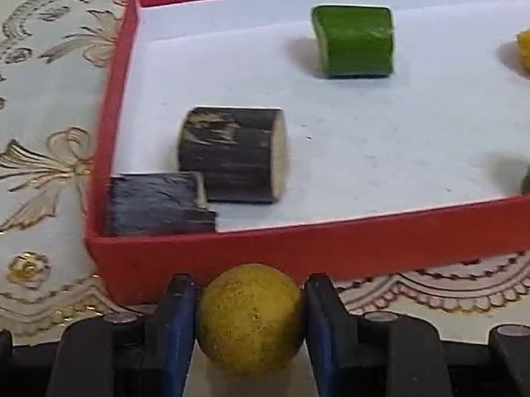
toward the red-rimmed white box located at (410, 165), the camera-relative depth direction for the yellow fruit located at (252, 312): farther
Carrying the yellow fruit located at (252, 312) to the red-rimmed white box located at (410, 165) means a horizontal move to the right in the frame.
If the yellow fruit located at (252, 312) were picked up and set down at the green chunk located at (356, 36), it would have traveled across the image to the right.
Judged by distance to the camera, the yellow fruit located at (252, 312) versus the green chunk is closer.
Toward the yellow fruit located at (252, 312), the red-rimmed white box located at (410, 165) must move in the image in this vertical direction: down.
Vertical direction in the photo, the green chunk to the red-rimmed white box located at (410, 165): down.
